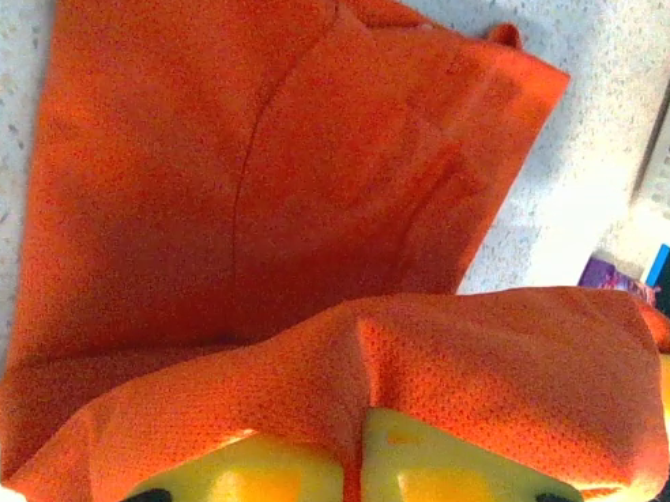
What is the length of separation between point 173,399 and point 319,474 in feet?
0.13

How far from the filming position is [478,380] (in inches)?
4.16

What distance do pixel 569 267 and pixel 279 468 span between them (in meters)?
0.40

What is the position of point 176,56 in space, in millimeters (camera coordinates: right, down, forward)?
(-48, -58, 158)

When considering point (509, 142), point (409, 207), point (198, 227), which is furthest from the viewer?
point (509, 142)

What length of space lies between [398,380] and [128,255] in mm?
108

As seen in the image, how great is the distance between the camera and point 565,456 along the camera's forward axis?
10.4 cm

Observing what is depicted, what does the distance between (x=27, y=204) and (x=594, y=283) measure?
42.6 cm

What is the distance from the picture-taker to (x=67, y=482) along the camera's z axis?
0.14m

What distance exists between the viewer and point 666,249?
2.012ft

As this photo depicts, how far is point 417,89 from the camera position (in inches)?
8.85

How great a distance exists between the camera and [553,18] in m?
0.28

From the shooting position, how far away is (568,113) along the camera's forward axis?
333 mm

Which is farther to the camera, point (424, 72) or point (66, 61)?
point (424, 72)

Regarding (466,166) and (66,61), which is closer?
(66,61)

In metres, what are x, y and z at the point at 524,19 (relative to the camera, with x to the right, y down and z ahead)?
(0.098, -0.120, 0.269)

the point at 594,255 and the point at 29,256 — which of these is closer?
the point at 29,256

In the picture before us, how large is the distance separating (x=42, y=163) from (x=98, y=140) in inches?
0.64

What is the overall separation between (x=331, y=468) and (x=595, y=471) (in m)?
0.07

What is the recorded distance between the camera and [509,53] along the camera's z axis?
0.24 metres

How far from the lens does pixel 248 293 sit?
21.1 cm

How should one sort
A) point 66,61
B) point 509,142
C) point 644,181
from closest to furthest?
point 66,61, point 509,142, point 644,181

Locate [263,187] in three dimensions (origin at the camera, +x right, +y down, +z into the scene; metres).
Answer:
(-0.027, -0.024, 0.198)
